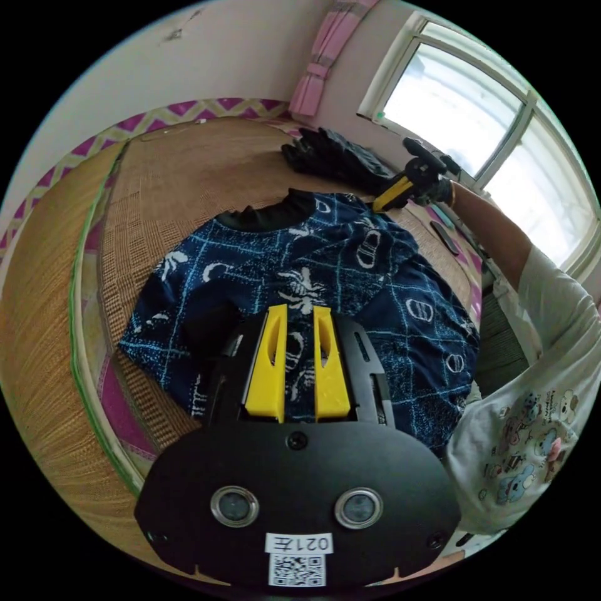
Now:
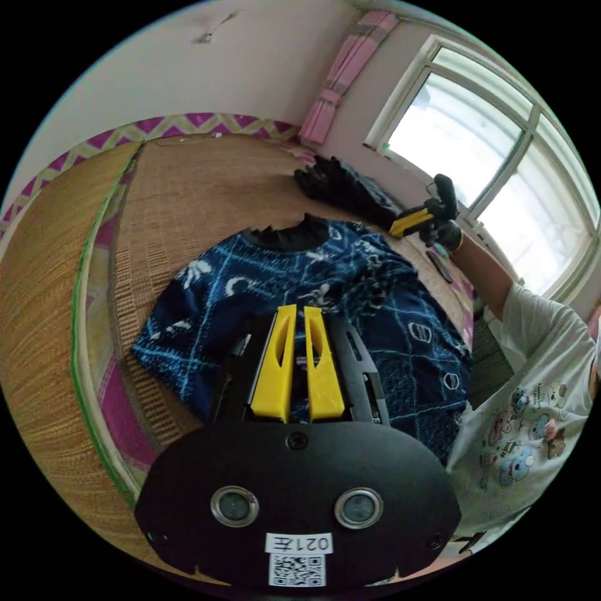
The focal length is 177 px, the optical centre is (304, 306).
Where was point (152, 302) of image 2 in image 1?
[135, 298]
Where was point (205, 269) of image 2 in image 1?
[182, 259]
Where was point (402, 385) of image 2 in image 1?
[396, 369]
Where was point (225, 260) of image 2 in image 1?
[202, 247]
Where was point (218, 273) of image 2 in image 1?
[194, 261]
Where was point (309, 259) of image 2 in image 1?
[292, 236]
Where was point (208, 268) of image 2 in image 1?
[185, 258]
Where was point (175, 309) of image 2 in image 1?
[153, 302]
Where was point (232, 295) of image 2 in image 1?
[208, 281]
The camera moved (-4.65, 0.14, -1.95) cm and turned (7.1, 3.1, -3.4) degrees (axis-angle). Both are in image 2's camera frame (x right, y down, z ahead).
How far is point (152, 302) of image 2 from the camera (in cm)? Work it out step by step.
Same point in image 1: (135, 298)
Lens distortion: too large to triangulate
Depth by eye ≈ 20.4 cm
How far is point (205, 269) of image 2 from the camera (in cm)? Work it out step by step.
Same point in image 1: (182, 259)
Lens distortion: too large to triangulate
Depth by eye ≈ 25.8 cm
